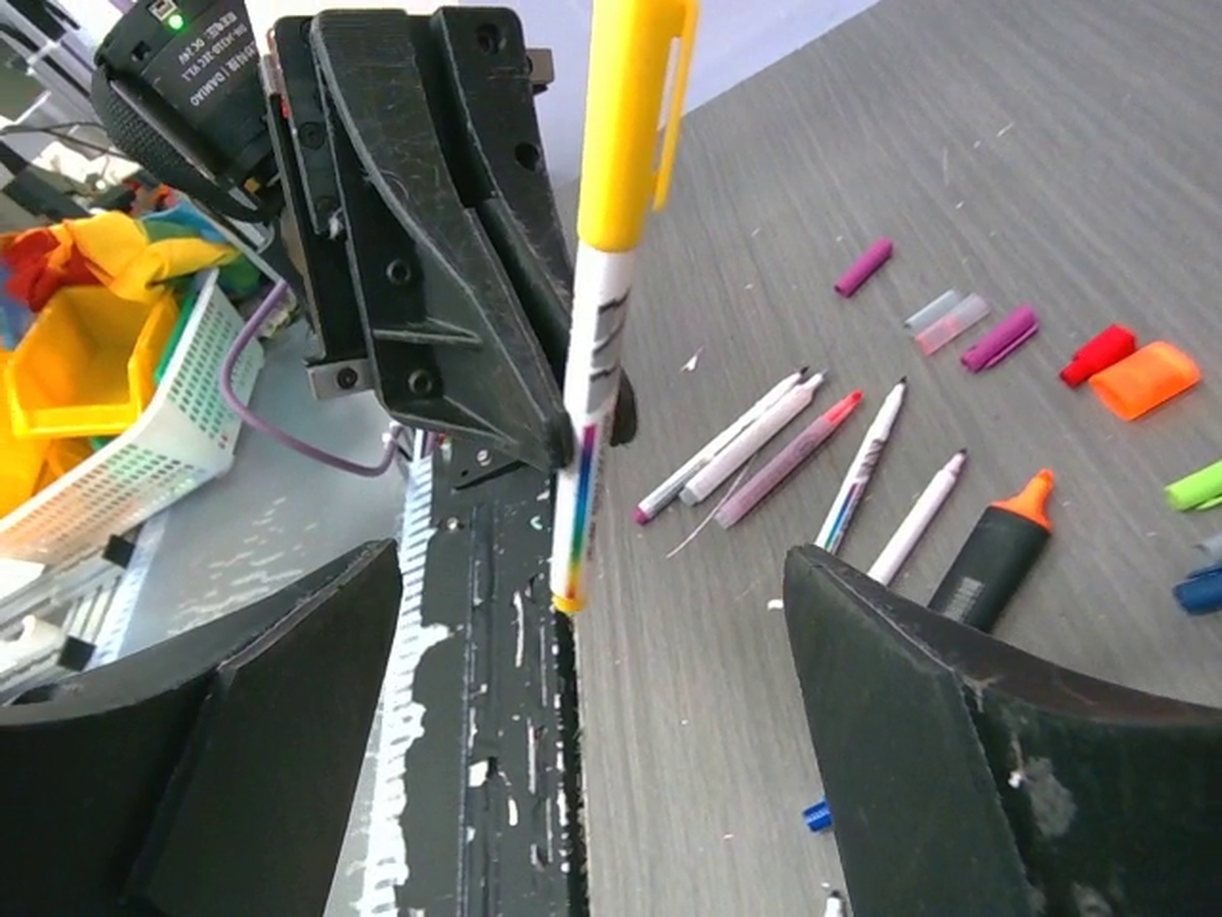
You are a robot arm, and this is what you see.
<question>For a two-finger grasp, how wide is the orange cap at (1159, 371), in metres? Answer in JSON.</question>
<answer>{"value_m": 0.024}</answer>
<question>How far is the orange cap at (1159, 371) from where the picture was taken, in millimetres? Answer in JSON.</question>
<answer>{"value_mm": 322}</answer>
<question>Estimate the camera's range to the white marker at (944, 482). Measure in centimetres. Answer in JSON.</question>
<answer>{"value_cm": 35.3}</answer>
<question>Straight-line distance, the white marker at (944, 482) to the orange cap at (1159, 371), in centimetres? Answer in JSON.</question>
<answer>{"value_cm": 9.9}</answer>
